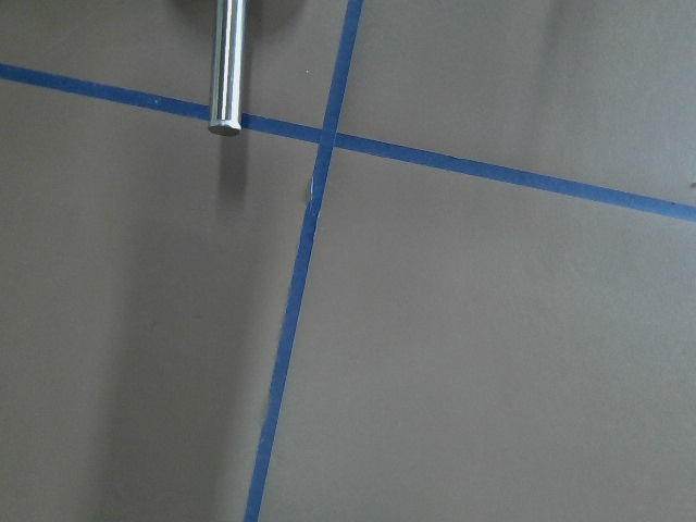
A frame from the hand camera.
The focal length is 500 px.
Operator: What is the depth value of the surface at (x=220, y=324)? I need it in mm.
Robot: The depth is 347 millimetres.
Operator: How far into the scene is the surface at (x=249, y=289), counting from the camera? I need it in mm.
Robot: Roughly 346 millimetres.
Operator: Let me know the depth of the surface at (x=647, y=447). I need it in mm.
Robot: Maybe 358 millimetres.
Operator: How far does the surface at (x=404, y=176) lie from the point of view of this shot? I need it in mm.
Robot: I'd say 346 millimetres.
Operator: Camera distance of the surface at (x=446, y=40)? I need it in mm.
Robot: It's 343 millimetres away.
